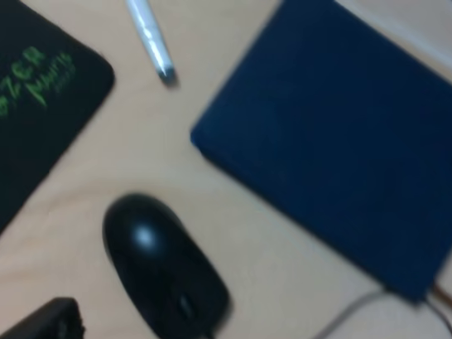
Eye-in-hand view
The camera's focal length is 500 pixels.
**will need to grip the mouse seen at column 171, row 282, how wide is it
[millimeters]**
It's about 56 millimeters across.

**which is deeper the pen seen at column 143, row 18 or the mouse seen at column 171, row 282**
Farther: the pen

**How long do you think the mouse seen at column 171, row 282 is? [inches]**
I make the mouse seen at column 171, row 282 about 4.4 inches.

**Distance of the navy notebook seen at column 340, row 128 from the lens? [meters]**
0.386 meters.

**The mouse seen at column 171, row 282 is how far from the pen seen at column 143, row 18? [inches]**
Estimated: 8.1 inches.

